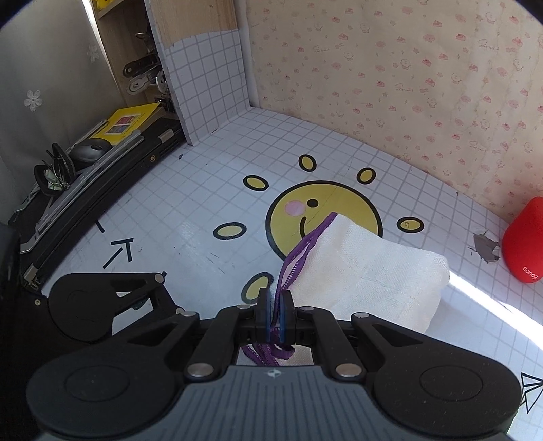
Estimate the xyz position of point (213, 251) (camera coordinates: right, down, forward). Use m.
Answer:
(-0.057, 0.015, 0.240)

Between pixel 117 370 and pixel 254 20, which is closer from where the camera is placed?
pixel 117 370

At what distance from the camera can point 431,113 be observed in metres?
0.23

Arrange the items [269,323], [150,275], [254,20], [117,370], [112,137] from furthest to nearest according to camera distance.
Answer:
[112,137]
[254,20]
[150,275]
[269,323]
[117,370]

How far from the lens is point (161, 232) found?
0.26m

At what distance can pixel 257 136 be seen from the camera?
1.131ft

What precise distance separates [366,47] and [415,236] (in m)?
0.22

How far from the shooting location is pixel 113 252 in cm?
24.9

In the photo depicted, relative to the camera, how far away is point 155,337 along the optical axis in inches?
2.94

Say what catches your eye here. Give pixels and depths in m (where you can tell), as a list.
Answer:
- yellow book [127, 120]: 0.348 m
- red speaker [524, 251]
- paper plane [531, 395]
- yellow sun [322, 217]
- wooden shelf [190, 20]
- table [190, 210]: 0.273 m

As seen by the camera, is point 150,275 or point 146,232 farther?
point 146,232

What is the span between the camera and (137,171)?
11.95 inches

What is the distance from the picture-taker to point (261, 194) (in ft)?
0.91

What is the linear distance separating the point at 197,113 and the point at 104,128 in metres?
0.21

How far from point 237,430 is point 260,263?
19.2 cm

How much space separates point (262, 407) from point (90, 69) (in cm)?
52.8

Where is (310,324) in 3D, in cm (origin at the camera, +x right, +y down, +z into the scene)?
(1.4, 3.3, 9.1)

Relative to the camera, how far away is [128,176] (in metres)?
0.29
